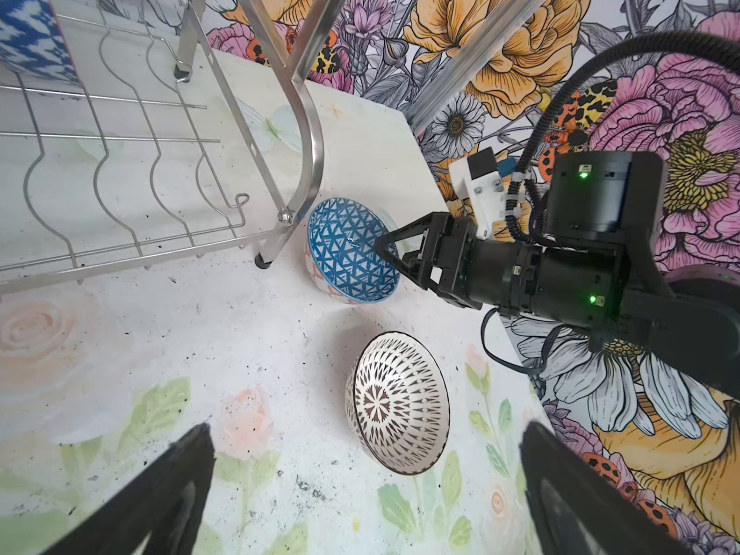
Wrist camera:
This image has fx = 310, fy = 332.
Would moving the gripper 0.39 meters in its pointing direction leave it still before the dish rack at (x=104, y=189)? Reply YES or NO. NO
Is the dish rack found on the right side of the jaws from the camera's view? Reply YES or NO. NO
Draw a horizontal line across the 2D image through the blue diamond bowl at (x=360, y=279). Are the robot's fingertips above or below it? below
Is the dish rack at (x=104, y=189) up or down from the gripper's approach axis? up
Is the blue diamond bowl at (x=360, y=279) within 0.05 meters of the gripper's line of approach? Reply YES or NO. NO
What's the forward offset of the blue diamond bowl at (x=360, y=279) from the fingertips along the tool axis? ~0.257 meters
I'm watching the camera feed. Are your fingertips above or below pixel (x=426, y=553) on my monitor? above
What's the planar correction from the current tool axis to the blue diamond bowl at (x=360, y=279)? left: 0.007 meters / down: 0.090 meters
